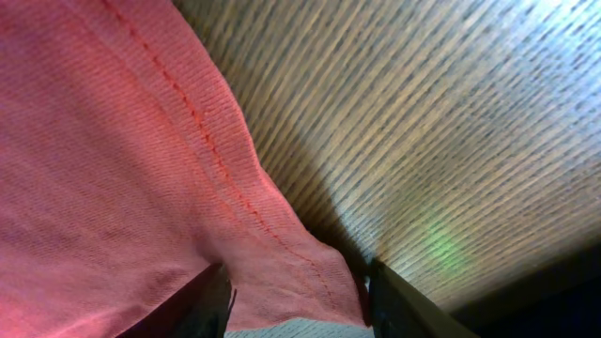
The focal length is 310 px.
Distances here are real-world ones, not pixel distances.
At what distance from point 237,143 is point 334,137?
0.020 metres

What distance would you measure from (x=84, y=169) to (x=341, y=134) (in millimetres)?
61

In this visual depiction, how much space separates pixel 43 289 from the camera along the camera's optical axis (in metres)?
0.105

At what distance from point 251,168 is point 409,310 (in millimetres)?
46

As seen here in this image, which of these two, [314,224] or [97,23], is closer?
[97,23]

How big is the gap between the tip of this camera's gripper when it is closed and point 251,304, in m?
0.022

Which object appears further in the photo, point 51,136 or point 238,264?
point 238,264

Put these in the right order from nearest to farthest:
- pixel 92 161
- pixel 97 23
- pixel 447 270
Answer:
pixel 97 23 < pixel 92 161 < pixel 447 270

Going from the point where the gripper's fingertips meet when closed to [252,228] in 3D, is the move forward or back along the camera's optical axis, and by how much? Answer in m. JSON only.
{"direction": "back", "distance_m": 0.017}

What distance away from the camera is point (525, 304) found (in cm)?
10.2

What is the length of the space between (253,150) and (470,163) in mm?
48

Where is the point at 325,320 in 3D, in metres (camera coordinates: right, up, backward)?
(0.009, -0.052, -0.103)

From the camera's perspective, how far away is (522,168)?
67 mm

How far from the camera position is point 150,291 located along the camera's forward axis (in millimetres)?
103

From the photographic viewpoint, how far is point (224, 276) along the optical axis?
9.3cm

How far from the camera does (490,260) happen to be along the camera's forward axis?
0.088 m

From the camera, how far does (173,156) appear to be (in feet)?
0.218

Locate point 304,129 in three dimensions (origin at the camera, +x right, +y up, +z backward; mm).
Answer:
(1, 8, -63)

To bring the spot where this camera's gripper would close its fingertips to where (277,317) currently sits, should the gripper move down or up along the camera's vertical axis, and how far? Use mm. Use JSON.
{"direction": "down", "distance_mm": 19}

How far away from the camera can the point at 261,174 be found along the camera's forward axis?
6.7 centimetres

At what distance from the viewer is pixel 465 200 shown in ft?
0.242

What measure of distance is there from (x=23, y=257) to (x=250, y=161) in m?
0.085

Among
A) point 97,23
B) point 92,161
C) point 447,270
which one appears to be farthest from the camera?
point 447,270

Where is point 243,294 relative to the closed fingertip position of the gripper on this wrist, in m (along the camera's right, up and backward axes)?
(-0.018, -0.007, -0.006)

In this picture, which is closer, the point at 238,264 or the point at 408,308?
the point at 408,308

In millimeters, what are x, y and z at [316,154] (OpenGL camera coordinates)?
(4, 3, -67)
